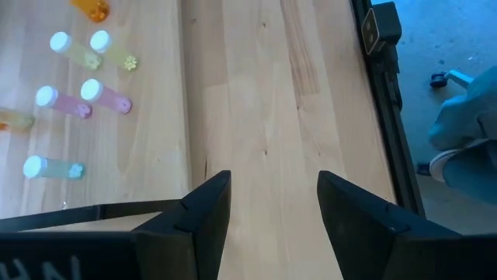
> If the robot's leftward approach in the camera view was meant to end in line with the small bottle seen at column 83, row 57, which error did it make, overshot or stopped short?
stopped short
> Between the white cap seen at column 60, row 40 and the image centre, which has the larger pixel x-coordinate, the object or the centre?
the centre
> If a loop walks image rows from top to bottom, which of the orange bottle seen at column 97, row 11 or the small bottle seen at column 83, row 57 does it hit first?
the orange bottle
